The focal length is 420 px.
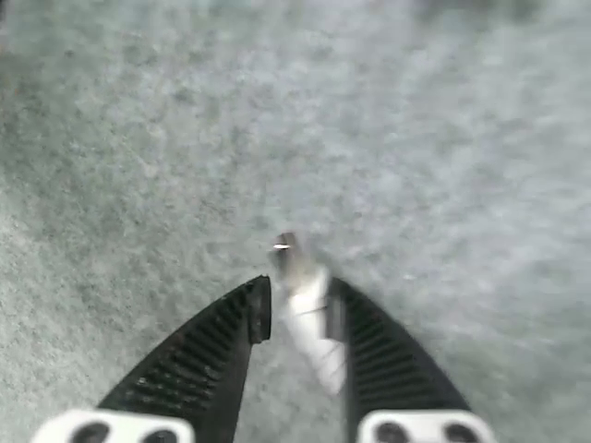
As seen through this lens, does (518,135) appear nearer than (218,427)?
No

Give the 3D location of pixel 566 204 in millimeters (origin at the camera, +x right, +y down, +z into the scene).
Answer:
(74, -5, 118)

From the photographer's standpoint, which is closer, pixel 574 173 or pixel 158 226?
pixel 574 173

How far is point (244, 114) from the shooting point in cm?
13.8

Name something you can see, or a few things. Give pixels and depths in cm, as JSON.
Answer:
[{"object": "white plug", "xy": [309, 318], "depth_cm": 15.6}]

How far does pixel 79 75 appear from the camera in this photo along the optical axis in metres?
0.153

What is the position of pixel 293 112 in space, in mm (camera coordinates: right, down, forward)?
(-3, -35, 133)

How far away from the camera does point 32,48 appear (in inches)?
6.15

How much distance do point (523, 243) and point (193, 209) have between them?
0.112 meters

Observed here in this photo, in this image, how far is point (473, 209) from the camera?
126mm

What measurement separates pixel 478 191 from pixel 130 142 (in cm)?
12.2

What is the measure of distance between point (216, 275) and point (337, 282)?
5.2cm

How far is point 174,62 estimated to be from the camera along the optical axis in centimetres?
14.0

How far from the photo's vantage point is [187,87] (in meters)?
0.141

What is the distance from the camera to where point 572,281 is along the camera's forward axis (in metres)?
0.124

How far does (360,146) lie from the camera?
130 mm

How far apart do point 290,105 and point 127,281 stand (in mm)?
105

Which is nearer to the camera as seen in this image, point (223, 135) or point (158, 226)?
point (223, 135)
